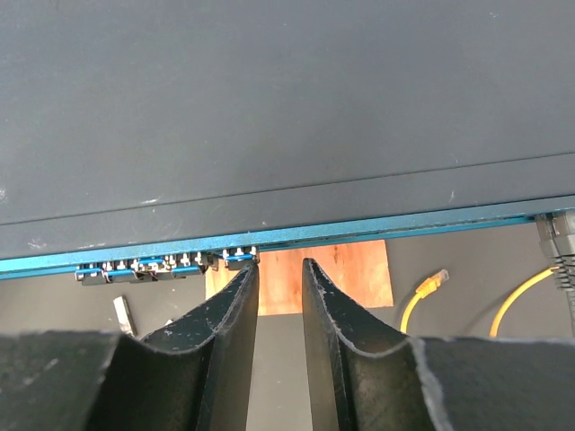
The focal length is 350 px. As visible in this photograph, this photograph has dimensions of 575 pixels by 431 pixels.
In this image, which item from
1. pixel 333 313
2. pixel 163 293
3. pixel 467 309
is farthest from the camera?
pixel 163 293

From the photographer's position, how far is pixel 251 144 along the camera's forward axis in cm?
14.6

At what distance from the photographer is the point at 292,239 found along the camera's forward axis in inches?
5.39

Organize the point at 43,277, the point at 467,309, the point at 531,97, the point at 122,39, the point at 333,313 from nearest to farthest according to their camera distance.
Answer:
1. the point at 333,313
2. the point at 531,97
3. the point at 122,39
4. the point at 467,309
5. the point at 43,277

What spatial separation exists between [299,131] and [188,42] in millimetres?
69

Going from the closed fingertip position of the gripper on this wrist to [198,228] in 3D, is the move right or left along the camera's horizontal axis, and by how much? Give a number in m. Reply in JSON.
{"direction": "left", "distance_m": 0.032}

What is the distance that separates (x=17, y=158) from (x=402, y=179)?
16.9 cm

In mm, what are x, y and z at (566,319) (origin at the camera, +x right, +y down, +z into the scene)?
(296, 107, 369)

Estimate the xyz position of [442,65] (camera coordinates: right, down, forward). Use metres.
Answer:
(0.063, -0.062, 0.143)

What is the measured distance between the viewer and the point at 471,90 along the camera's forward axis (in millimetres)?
139

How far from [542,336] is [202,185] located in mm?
404

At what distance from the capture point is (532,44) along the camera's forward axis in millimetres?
140

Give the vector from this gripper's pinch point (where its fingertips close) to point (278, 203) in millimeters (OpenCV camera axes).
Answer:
(0, -26, -10)

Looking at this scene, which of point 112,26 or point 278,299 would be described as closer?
point 112,26

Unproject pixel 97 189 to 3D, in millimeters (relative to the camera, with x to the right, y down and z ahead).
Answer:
(-82, -13, 151)

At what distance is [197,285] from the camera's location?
0.445 m

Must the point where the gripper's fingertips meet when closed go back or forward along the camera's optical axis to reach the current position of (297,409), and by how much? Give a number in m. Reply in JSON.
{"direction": "forward", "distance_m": 0.241}

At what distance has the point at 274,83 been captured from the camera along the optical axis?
0.151 metres

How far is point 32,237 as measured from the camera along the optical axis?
14.9 cm

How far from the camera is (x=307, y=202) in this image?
138mm

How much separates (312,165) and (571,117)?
99 millimetres

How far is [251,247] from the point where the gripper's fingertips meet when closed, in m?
0.014

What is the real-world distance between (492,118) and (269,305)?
12.98 inches

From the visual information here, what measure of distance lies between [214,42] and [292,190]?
0.079 m

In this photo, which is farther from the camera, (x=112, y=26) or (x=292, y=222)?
(x=112, y=26)

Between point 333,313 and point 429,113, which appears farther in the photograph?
point 429,113

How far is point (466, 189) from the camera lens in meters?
0.131
